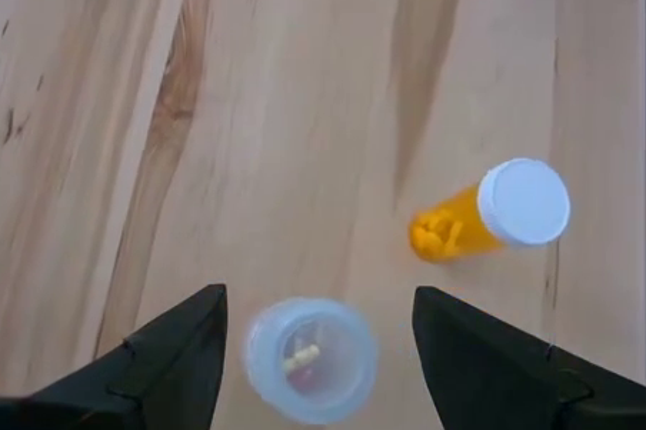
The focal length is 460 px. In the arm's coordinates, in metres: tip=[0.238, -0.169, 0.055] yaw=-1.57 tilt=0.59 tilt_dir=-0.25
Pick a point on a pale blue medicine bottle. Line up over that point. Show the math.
Pale blue medicine bottle: at (310, 360)
Where the gripper would land: (284, 318)
Error right in the picture ≈ 0.012 m
Error up in the picture ≈ -0.016 m
Picture right, in the arm's axes = (cos(yaw), sin(yaw)) = (cos(-1.57), sin(-1.57)) = (0.001, -1.000)
Picture up, in the arm's axes = (-sin(yaw), cos(yaw)) = (1.000, 0.001)
Move = error right × picture right + error up × picture up = 0.012 × (0.001, -1.000) + (-0.016) × (1.000, 0.001) = (-0.016, -0.012) m
New position = tip + move = (0.238, -0.169) + (-0.016, -0.012) = (0.222, -0.181) m
Length of the move = √((-0.016)² + (-0.012)²) = 0.02000 m
Lined up already (within 0.02 m)? 0.02000 ≥ 0.02, so no
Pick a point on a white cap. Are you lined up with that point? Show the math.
White cap: at (492, 217)
Where the gripper would land: (284, 318)
Error right in the picture ≈ 0.054 m
Error up in the picture ≈ 0.027 m
Picture right, in the arm's axes = (cos(yaw), sin(yaw)) = (cos(-1.57), sin(-1.57)) = (0.001, -1.000)
Picture up, in the arm's axes = (-sin(yaw), cos(yaw)) = (1.000, 0.001)
Move = error right × picture right + error up × picture up = 0.054 × (0.001, -1.000) + 0.027 × (1.000, 0.001) = (0.027, -0.054) m
New position = tip + move = (0.238, -0.169) + (0.027, -0.054) = (0.265, -0.223) m
Length of the move = √(0.027² + (-0.054)²) = 0.060 m
Lined up (within 0.02 m)? 0.060 ≥ 0.02, so no
